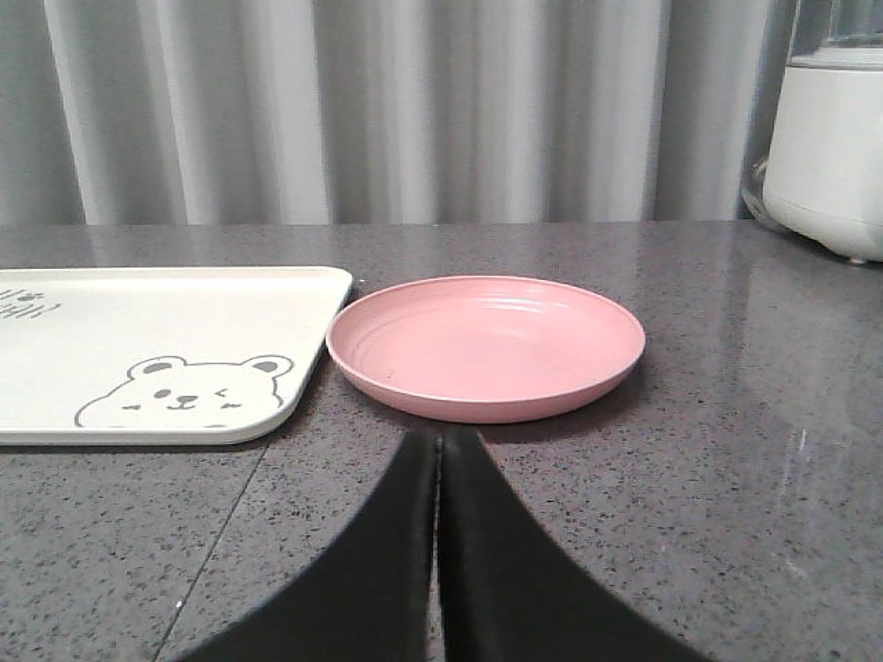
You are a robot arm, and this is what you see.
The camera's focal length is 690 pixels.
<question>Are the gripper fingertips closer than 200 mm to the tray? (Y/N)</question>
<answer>N</answer>
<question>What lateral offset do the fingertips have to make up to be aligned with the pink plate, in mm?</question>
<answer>34 mm to the right</answer>
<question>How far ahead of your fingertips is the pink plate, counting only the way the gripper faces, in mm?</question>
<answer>Roughly 315 mm</answer>
